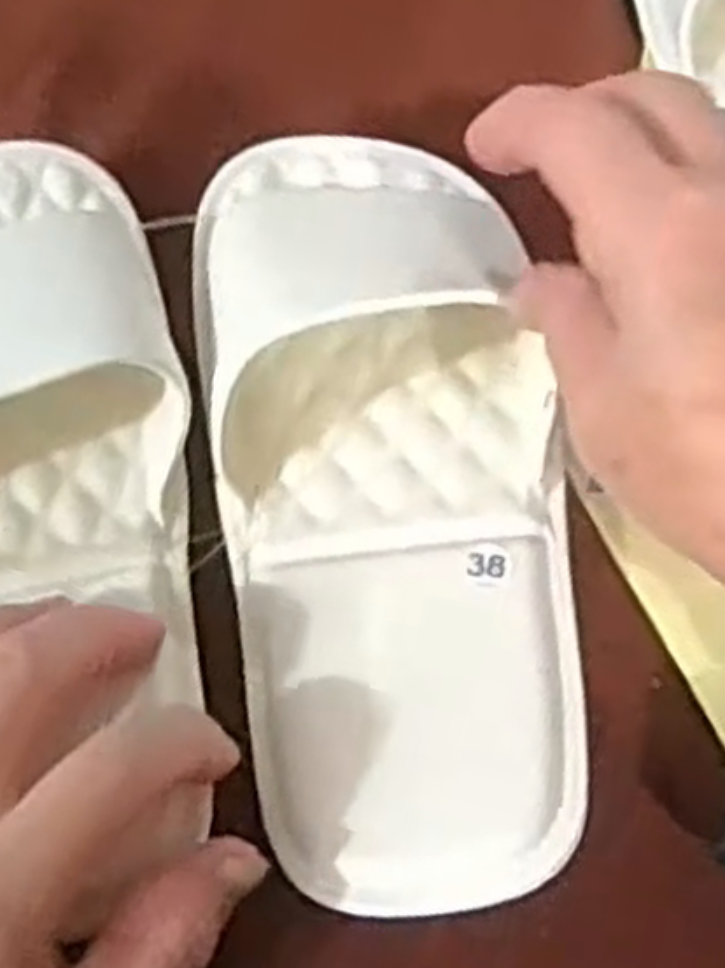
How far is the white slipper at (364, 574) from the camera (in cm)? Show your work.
Edges: (345, 136), (450, 918)
Physical size parallel to the image plane ≈ 20.4 cm
Size in the image = √((450 − 345)² + (918 − 136)²) = 789 px
Focal length ≈ 1340 px
Depth = focal length × physical size / size in the image = 1340 × 20.4 / 789 = 34.6 cm
